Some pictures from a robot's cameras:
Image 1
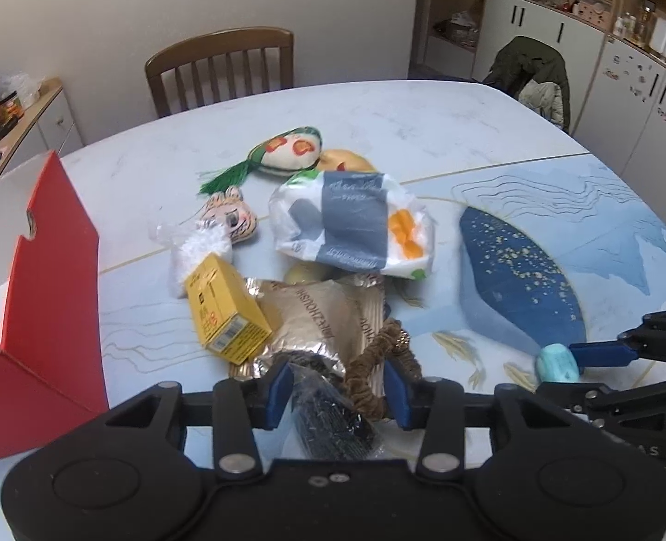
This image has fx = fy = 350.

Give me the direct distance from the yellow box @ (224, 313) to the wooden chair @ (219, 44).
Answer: They're about 35.0 inches apart.
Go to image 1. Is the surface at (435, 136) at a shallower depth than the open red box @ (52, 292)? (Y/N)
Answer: N
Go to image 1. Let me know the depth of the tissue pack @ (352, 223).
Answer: About 8.5 inches from the camera.
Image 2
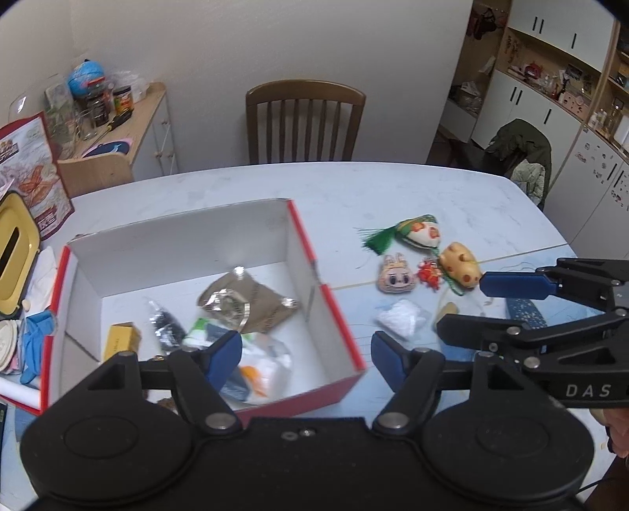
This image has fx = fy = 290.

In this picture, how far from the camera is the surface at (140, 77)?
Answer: Roughly 29.9 inches.
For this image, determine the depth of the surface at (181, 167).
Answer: The camera is 44.1 inches from the surface at (181, 167).
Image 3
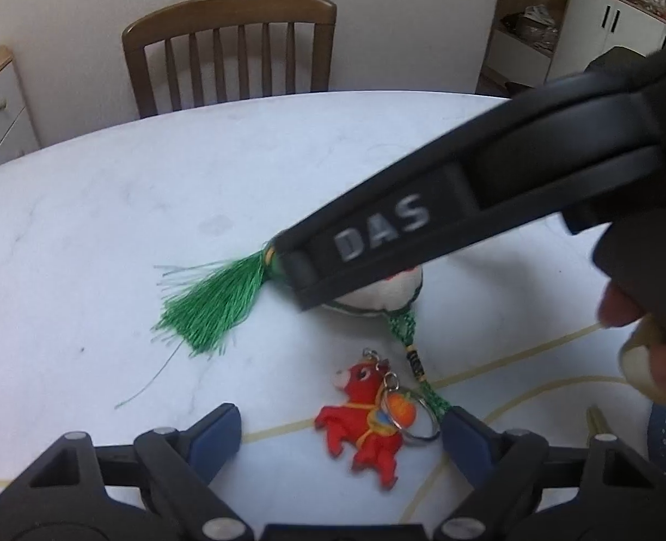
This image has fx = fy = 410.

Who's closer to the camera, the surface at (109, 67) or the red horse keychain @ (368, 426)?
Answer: The red horse keychain @ (368, 426) is closer.
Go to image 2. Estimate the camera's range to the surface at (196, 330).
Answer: I'd say 11.0 inches.
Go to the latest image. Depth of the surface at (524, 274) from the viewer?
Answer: About 8.7 inches.
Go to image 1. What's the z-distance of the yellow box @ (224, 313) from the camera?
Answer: 7.0 inches, roughly.
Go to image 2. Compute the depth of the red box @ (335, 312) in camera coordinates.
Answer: About 9.5 inches from the camera.
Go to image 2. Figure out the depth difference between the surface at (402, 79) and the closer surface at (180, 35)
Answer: The surface at (402, 79) sits 14.0 inches further back.
